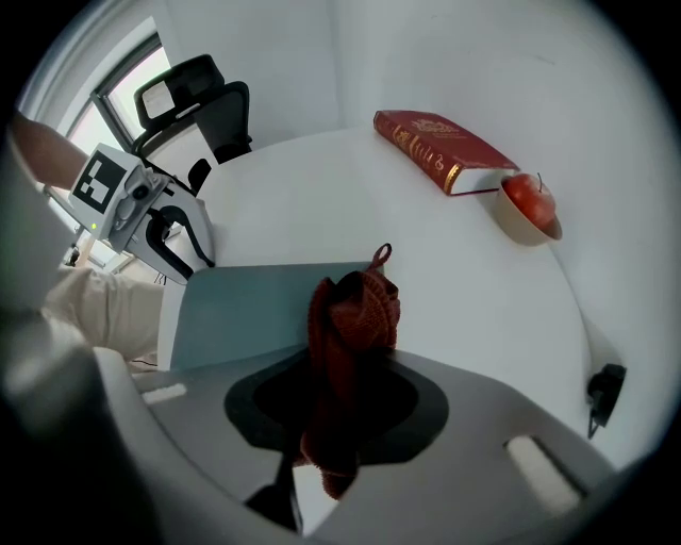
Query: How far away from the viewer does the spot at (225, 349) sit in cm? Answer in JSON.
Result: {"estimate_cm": 11.9}
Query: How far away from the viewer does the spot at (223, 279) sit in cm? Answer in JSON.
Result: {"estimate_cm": 14.7}
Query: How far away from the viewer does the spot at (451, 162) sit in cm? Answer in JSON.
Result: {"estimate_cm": 16.7}
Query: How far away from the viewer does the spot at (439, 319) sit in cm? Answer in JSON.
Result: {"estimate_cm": 13.0}
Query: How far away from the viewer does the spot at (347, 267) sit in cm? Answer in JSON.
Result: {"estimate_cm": 14.7}
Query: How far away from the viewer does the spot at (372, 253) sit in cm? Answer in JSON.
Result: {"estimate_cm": 16.6}
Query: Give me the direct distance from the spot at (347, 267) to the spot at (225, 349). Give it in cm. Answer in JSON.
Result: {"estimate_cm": 13.7}
